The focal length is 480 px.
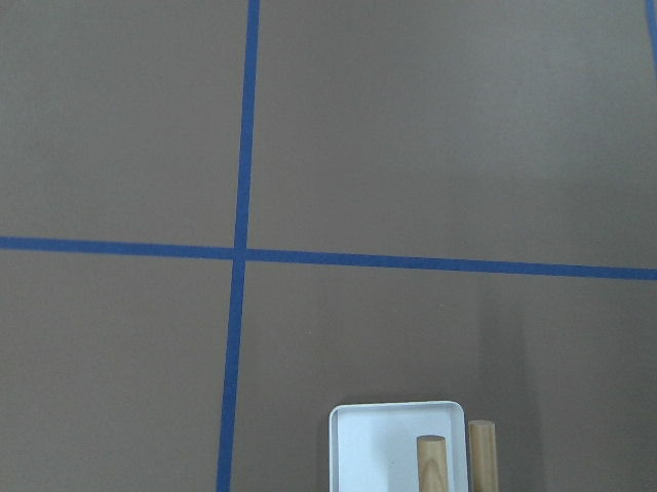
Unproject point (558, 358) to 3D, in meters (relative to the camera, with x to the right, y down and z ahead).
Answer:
(0.193, 0.092, 0.401)

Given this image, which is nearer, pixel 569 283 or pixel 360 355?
pixel 360 355

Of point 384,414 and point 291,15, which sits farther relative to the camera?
point 291,15

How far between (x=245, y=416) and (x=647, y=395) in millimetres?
337

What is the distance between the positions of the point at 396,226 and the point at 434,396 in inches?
5.57

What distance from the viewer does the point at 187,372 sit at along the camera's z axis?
35.9cm

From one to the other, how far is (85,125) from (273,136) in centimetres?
15.0

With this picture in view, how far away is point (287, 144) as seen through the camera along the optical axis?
1.323 feet

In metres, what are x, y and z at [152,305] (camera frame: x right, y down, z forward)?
(-0.135, 0.044, 0.364)

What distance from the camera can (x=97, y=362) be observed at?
0.351 m

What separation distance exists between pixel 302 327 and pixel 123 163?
0.635 ft

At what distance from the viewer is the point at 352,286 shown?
1.273 ft

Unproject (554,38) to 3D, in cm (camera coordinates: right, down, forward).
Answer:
(21.8, -20.4, 46.1)

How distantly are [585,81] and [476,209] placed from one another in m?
0.177

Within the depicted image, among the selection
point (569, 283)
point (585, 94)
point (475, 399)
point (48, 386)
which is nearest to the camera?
point (48, 386)

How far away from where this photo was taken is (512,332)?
39.9 centimetres

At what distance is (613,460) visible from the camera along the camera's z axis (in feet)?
1.282

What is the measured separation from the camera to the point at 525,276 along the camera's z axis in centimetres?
41.0

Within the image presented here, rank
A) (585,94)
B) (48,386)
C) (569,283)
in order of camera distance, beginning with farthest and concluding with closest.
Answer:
1. (585,94)
2. (569,283)
3. (48,386)

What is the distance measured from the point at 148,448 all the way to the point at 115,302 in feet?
0.359

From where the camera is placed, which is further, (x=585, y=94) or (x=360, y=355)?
(x=585, y=94)

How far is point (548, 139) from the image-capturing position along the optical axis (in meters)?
0.438

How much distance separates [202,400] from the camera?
35.7 cm
